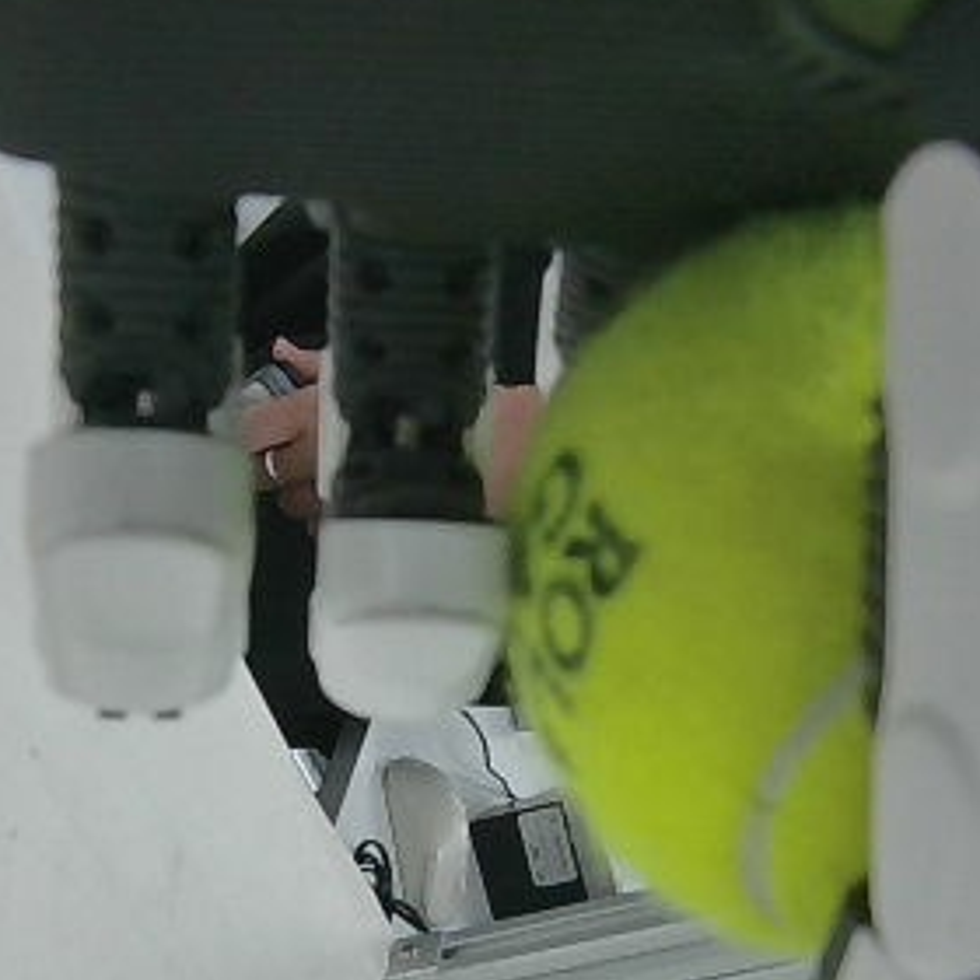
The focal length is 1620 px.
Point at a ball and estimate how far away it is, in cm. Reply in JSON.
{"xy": [691, 526], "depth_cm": 10.5}
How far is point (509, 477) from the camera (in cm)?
15.2
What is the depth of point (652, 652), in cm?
11.0
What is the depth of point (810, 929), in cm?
11.1
